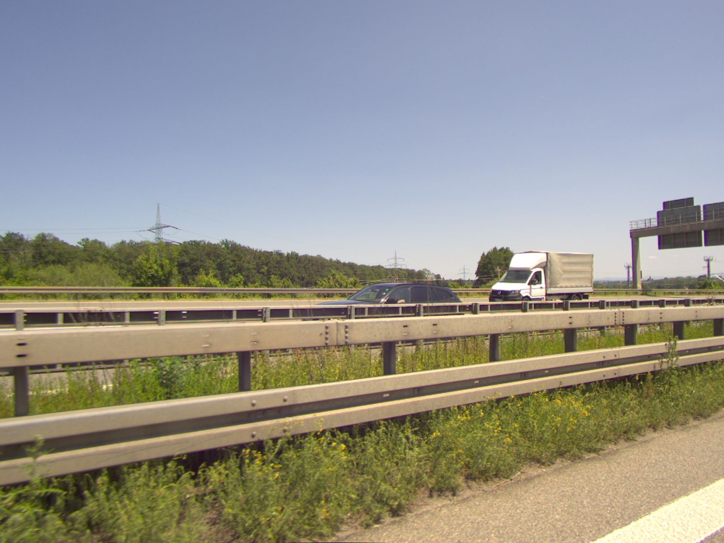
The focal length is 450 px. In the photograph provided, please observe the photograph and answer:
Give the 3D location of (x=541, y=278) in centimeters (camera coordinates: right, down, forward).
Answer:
(991, 41, 2525)

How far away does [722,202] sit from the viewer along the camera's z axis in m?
48.1

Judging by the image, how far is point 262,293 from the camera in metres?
28.3

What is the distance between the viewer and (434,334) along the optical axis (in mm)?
3974

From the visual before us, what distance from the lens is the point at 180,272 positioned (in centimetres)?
2986

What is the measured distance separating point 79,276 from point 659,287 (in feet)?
194

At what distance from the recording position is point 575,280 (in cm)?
2680

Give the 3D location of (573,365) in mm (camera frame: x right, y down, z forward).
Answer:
(2245, 969, 4881)

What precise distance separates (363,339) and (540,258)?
2482 centimetres

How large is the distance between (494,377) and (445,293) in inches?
345

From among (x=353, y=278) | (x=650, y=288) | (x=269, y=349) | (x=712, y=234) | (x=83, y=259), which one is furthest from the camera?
(x=650, y=288)

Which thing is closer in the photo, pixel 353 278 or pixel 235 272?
pixel 235 272

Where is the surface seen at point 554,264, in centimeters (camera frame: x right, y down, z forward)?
(1082, -35, 2588)

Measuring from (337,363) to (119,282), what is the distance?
86.7 ft

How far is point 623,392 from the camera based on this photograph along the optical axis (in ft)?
16.9

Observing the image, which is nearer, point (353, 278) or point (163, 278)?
point (163, 278)

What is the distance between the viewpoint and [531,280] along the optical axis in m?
25.4

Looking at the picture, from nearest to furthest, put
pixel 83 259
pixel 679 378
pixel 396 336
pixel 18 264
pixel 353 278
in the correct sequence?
pixel 396 336, pixel 679 378, pixel 18 264, pixel 83 259, pixel 353 278

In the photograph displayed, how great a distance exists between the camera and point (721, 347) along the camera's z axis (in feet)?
22.3

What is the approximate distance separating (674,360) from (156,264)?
27.6 metres

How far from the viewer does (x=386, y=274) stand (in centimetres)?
7996

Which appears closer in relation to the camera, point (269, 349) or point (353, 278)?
point (269, 349)

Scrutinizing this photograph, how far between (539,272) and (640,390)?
2240 centimetres
